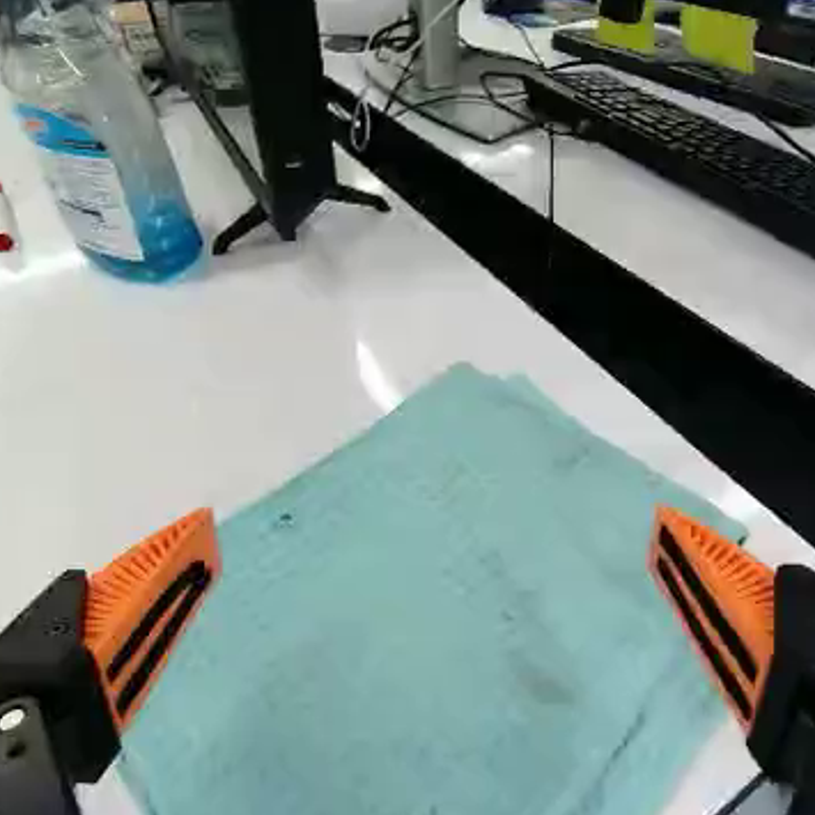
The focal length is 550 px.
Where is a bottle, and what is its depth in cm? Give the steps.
Pixel: (88, 115)
Edges: (0, 75), (100, 29)
Apparent size = √((100 − 0)² + (75 − 29)²) = 110 px
Real size ≈ 6.8 cm
Depth = focal length × real size ÷ apparent size = 550 × 6.8 ÷ 110 = 34.0 cm
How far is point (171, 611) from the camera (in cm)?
15.2
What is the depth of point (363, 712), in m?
0.197
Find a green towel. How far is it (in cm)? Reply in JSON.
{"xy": [430, 710], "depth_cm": 19.7}
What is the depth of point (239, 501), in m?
0.278
